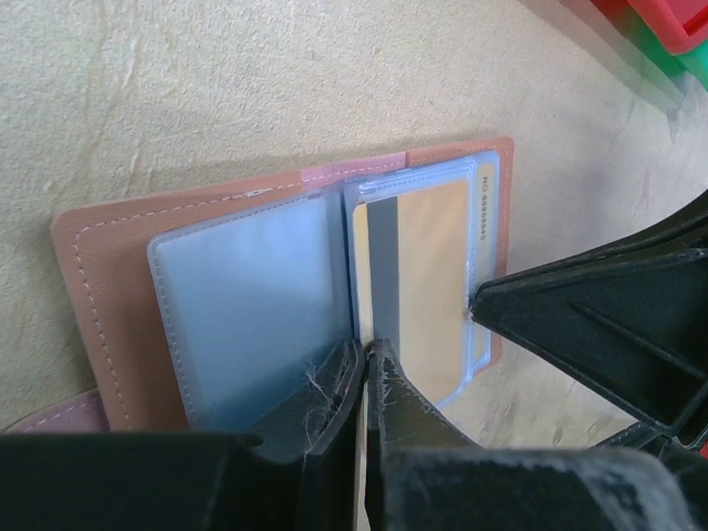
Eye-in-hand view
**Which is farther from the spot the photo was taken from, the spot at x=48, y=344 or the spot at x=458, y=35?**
The spot at x=458, y=35.

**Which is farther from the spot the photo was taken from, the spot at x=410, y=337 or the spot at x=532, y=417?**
The spot at x=532, y=417.

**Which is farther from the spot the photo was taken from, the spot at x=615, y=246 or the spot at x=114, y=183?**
The spot at x=615, y=246.

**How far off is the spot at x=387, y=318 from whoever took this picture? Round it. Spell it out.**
Sixteen centimetres.

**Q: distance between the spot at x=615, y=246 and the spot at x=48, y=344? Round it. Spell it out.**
Eighteen centimetres.

